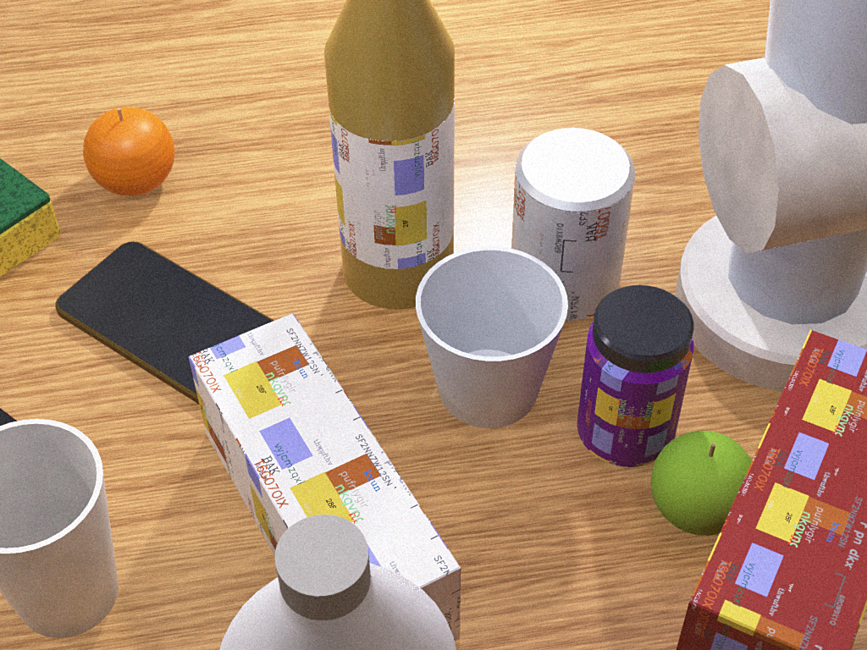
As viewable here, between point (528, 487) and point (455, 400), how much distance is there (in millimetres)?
69

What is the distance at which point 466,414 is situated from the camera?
0.84 meters

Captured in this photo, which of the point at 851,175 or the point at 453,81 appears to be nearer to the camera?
the point at 851,175

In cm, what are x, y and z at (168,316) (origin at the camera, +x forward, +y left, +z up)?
(90.5, 17.5, 0.6)

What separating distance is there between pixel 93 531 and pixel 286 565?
0.972ft

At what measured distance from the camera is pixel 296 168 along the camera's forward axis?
1007mm

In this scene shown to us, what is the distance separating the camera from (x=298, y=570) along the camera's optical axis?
0.44 meters

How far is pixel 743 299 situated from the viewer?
0.87 meters

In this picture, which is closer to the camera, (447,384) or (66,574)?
(66,574)

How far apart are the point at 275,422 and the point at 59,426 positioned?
0.12 meters

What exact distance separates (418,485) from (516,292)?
13.4cm

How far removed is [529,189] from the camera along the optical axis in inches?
32.95

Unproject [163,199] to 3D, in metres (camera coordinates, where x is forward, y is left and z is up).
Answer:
(0.987, 0.194, 0.090)

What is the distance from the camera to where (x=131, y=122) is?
954 mm

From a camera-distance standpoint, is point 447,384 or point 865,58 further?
point 447,384

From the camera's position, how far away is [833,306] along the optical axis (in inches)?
33.59

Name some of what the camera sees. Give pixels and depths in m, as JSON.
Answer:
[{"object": "phone", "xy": [155, 312], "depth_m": 0.907}]

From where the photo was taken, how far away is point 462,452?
2.765ft
